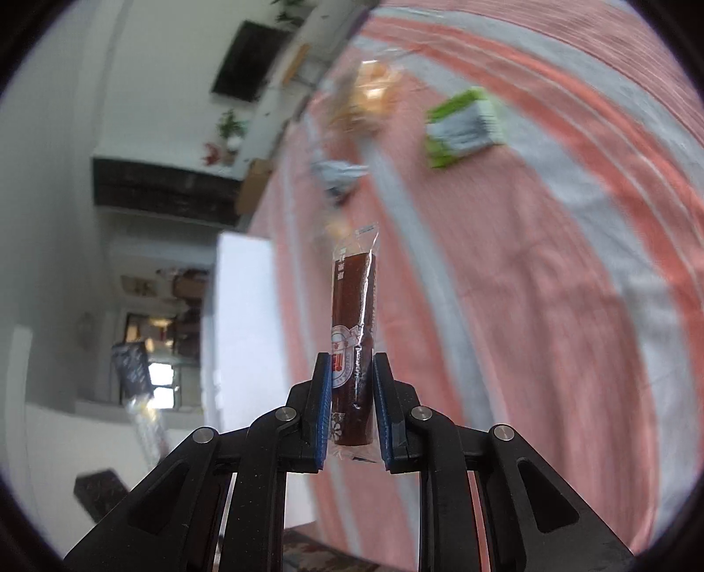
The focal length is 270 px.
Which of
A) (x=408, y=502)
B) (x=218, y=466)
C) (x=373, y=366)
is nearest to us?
(x=218, y=466)

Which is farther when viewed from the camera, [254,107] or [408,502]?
[254,107]

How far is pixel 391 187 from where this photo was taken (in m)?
0.223

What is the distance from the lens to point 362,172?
0.259m

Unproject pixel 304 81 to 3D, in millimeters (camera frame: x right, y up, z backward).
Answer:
(-411, 1968, -1948)

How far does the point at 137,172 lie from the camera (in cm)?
226.4

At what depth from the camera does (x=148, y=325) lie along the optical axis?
384.9 centimetres

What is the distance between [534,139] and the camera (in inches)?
4.49

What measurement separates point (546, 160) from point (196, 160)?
3399mm

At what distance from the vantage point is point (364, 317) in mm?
117

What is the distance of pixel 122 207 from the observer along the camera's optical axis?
2.523m

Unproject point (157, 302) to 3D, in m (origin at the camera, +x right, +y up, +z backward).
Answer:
(-3.531, -0.200, -4.105)

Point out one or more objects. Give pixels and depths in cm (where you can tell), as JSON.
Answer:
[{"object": "green packet", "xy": [462, 128]}, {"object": "orange-and-grey striped bench", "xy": [549, 308], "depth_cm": 10.9}]

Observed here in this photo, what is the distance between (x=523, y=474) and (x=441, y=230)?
0.510 feet

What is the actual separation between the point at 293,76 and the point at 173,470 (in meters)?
2.779

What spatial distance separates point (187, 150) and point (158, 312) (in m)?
3.100

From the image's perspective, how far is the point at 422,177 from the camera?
192 millimetres

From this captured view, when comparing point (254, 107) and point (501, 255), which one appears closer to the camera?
point (501, 255)
